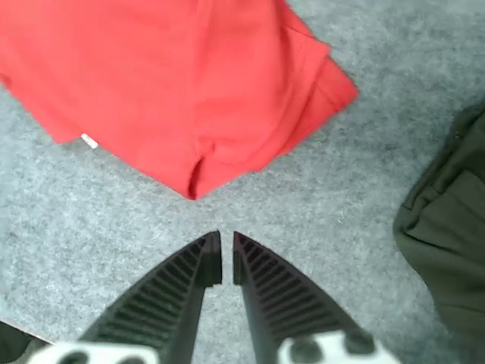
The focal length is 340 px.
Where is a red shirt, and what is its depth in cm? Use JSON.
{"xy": [167, 84], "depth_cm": 20.7}
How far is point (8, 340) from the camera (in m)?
0.814
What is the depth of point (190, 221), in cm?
26.0
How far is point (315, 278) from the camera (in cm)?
25.1
